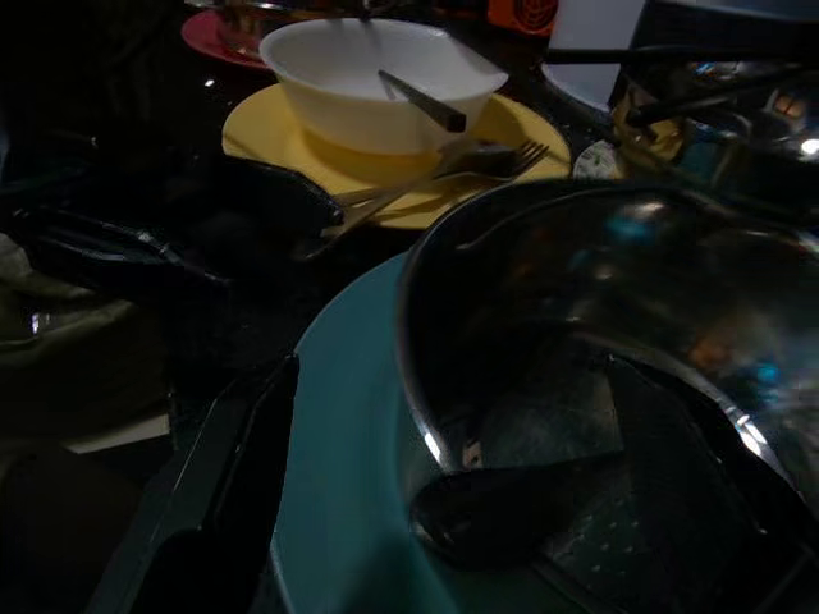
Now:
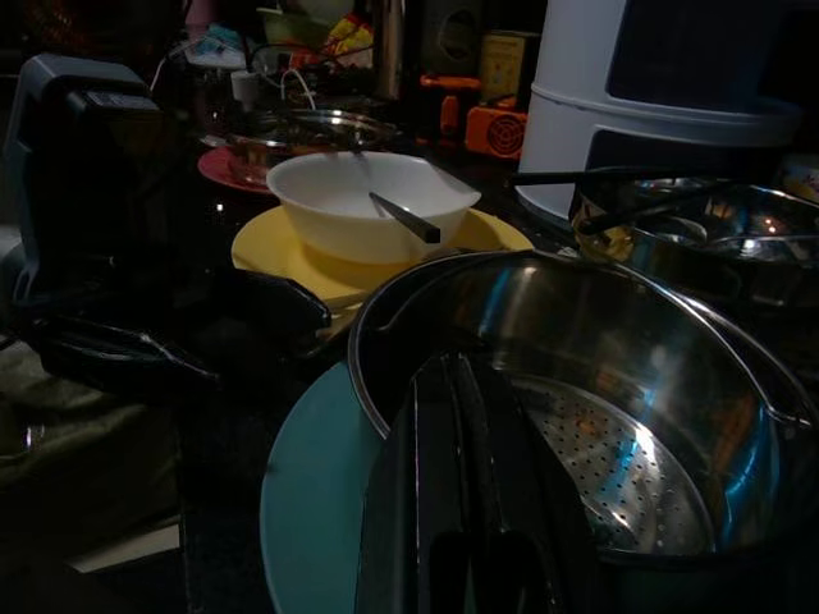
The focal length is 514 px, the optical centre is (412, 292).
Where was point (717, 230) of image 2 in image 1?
[773, 128]
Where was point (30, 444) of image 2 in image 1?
[36, 330]
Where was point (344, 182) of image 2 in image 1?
[351, 56]
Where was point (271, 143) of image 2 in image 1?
[266, 6]
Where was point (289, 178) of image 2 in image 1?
[287, 49]
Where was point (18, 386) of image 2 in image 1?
[17, 274]
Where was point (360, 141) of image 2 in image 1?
[368, 6]
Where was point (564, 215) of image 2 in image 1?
[599, 103]
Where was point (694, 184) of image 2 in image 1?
[757, 71]
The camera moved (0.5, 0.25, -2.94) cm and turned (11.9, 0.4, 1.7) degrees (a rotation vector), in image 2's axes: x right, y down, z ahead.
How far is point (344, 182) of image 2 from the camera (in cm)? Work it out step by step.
In image 1: (351, 56)
Lens distortion: small
Without the rotation = (351, 56) rotated by (-11.9, -0.4, -1.7) degrees = (347, 177)
Disparity in y = 177 - 182 = -5 px, too small to triangulate
Depth ≈ 43.3 cm
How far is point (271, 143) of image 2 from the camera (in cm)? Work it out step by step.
In image 1: (266, 6)
Lens distortion: small
Without the rotation = (266, 6) rotated by (-11.9, -0.4, -1.7) degrees = (268, 137)
Disparity in y = 137 - 143 = -6 px, too small to triangulate
Depth ≈ 45.7 cm
